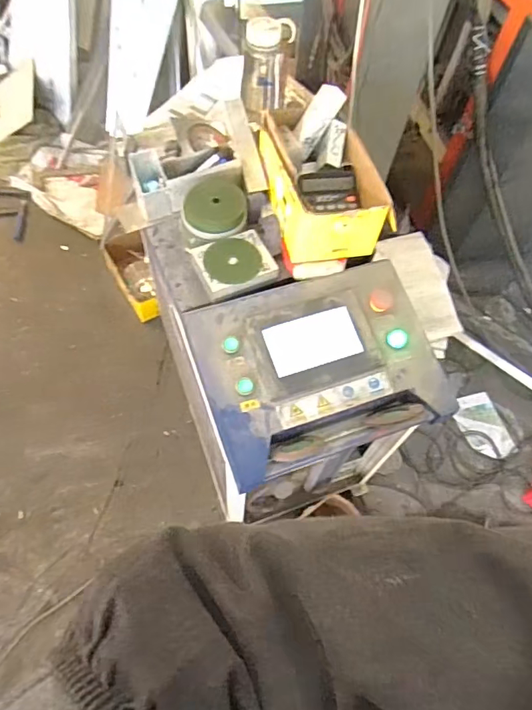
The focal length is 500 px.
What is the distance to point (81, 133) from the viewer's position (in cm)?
186.9

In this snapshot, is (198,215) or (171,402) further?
(171,402)

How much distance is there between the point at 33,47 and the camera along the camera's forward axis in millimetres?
1776

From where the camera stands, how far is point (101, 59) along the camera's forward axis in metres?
1.80

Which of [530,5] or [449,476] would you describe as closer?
[530,5]

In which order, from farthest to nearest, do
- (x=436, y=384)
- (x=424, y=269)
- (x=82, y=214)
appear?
1. (x=82, y=214)
2. (x=424, y=269)
3. (x=436, y=384)

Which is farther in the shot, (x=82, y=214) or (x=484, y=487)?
(x=82, y=214)

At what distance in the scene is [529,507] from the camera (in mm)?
1379

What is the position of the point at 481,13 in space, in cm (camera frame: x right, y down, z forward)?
(50.6, -80.1, 117.3)

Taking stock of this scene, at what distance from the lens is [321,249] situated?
86.5 centimetres

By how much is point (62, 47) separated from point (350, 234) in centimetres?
150.8

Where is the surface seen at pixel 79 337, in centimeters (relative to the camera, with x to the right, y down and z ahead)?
(-57.7, -5.5, 154.3)

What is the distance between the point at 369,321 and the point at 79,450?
3.084ft

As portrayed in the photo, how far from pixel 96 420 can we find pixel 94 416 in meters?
0.01

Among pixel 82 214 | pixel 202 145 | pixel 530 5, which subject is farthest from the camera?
pixel 82 214

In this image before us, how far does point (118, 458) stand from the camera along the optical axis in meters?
1.39

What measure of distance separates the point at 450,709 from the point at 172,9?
209.6 centimetres

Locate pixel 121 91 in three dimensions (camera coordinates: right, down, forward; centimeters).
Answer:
(-53.1, -96.7, 183.3)

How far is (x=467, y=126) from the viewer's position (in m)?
1.33

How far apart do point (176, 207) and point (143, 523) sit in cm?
84.3

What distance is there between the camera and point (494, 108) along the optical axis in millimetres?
1235

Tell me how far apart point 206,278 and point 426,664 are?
727 millimetres

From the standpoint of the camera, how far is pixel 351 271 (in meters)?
0.87
